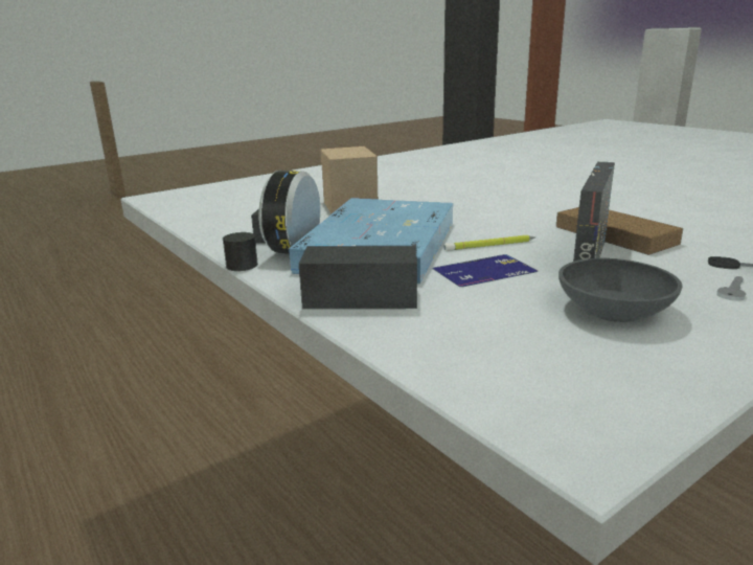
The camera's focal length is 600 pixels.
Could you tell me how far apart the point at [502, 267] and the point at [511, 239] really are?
Approx. 7 cm.
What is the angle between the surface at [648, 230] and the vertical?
Approx. 89°.
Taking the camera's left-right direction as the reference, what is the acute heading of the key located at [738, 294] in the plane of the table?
Approx. 52°.
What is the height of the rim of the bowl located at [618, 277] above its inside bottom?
Approx. 2 cm.
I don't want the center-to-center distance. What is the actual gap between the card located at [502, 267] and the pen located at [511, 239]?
Approx. 3 cm.
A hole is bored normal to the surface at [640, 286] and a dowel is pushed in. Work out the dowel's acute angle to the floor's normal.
Approx. 46°.
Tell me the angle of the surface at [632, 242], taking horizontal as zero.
Approx. 90°.
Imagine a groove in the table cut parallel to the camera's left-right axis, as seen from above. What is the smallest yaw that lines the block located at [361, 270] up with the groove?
Approx. 3°.
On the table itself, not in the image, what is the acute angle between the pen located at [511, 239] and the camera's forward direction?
Approx. 76°.
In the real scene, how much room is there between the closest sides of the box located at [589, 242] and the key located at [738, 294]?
Approx. 10 cm.
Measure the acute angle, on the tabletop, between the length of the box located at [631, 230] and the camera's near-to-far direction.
Approx. 32°.
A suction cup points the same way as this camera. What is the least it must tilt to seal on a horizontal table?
Approx. 68°.
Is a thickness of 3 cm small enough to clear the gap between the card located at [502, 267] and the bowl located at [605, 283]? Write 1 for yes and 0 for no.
1
